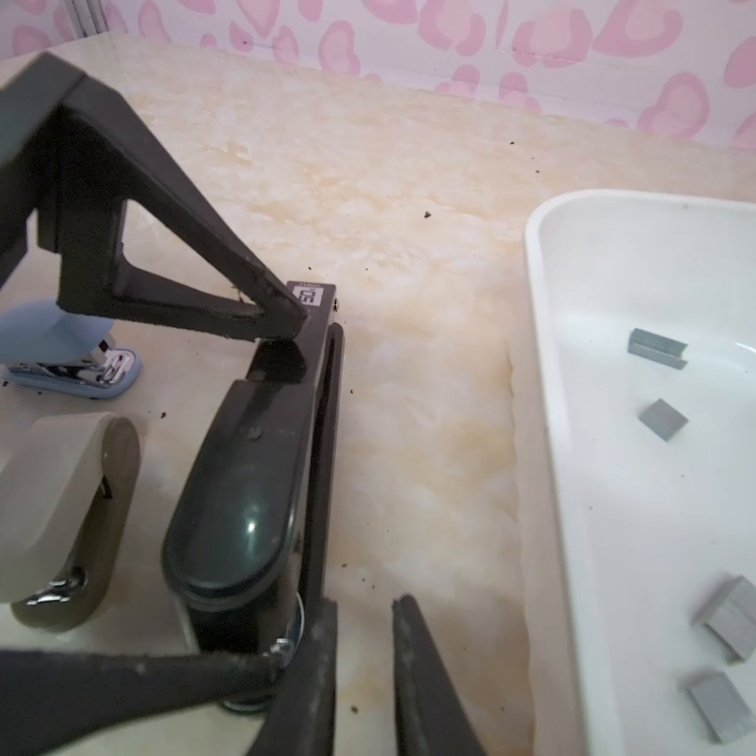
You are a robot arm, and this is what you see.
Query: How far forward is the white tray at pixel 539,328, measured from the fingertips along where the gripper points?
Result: around 0.060 m
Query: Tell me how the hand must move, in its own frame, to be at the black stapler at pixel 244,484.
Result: 0.025 m to the left / 0.024 m up / 0.014 m forward
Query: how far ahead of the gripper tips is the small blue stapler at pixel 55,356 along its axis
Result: around 0.098 m
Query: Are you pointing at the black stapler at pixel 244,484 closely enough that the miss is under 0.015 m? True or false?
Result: false
